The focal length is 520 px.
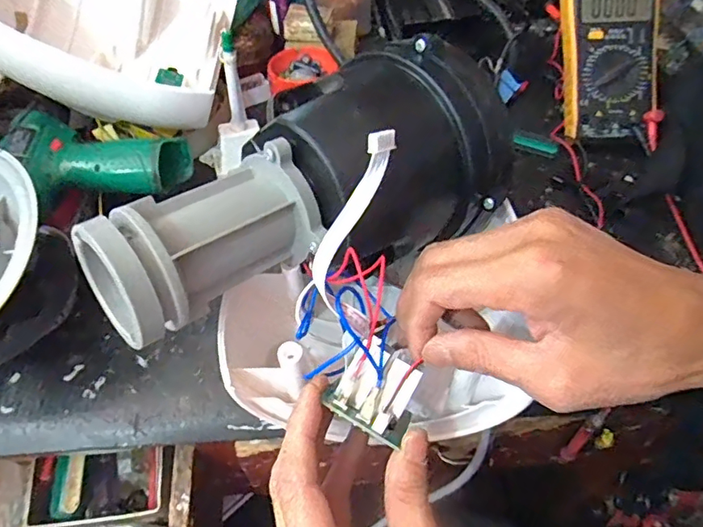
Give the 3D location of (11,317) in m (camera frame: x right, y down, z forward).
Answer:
(-0.224, 0.036, 0.335)

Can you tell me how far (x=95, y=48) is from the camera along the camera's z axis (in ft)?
1.683

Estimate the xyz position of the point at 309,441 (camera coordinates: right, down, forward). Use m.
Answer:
(-0.020, 0.084, 0.248)

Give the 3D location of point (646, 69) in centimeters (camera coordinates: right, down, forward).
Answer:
(28.1, -18.6, 50.1)

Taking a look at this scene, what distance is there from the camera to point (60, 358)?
39.0 centimetres

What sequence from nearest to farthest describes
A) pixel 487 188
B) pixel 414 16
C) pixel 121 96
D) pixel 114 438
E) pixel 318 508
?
1. pixel 318 508
2. pixel 487 188
3. pixel 114 438
4. pixel 121 96
5. pixel 414 16

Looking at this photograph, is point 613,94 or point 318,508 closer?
point 318,508

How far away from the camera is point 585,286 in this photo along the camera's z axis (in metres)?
0.220

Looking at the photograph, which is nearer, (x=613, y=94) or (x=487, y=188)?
(x=487, y=188)

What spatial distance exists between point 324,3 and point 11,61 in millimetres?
380

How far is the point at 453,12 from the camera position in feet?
2.022

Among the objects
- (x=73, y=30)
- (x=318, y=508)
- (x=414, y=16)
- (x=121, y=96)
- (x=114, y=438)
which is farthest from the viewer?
(x=414, y=16)

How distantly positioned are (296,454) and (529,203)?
33.8 centimetres

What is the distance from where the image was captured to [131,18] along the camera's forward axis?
0.508 meters

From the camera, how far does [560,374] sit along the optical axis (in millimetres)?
230

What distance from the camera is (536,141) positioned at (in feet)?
1.705

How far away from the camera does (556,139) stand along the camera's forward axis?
1.685ft

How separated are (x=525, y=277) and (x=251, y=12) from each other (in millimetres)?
542

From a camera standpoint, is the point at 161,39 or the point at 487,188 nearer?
the point at 487,188

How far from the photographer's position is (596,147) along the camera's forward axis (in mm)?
521

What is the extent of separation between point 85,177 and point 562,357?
383 mm

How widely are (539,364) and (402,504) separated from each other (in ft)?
0.308

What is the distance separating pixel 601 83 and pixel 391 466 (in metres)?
0.434
